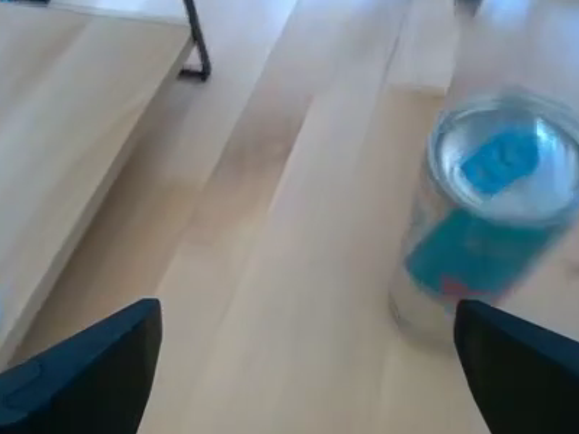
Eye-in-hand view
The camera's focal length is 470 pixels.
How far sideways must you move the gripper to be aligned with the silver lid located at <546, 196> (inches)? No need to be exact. Roughly 3in right.
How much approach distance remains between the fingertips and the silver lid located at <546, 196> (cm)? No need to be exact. That'd be 4cm.
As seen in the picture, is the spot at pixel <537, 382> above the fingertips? No.
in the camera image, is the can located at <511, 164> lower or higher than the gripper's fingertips The can located at <511, 164> is higher in the camera image.
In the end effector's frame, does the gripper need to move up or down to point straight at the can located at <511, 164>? The gripper should go up.
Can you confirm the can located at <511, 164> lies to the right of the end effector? Yes.
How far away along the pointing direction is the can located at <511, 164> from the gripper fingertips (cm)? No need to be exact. Close to 5cm.
